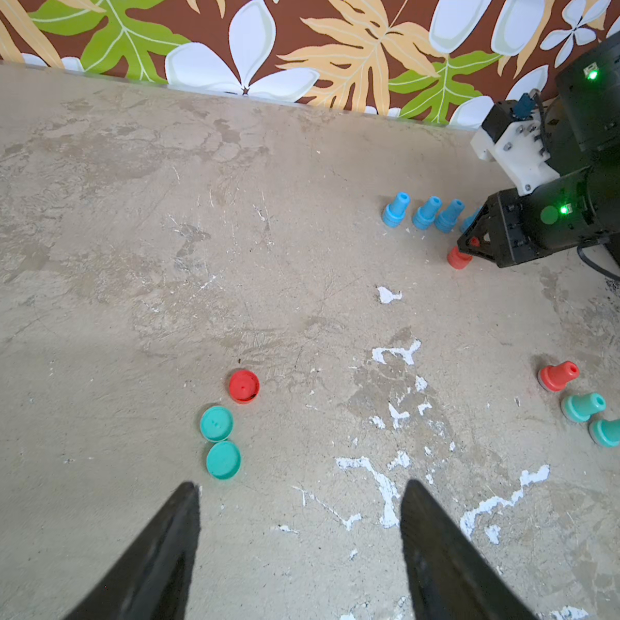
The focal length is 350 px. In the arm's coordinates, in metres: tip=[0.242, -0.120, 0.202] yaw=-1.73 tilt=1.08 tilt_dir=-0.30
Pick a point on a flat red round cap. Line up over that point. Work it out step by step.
Flat red round cap: pixel (243, 386)
Going straight down, the gripper lands at: (237, 533)
Gap right in the picture ≈ -0.006 m
Gap up in the picture ≈ 0.100 m
Picture right, in the arm's axes = (cos(yaw), sin(yaw)) = (cos(-1.73), sin(-1.73)) = (-0.159, -0.987)
Picture up, in the arm's axes = (-sin(yaw), cos(yaw)) = (0.987, -0.159)
Move = gap right × picture right + gap up × picture up = -0.006 × (-0.159, -0.987) + 0.100 × (0.987, -0.159) = (0.100, -0.010) m
New position = tip + move = (0.242, -0.120) + (0.100, -0.010) = (0.342, -0.130) m
Distance to move = √(0.100² + (-0.010)²) = 0.100 m
Lined up already (within 0.02 m)? 0.100 ≥ 0.02, so no
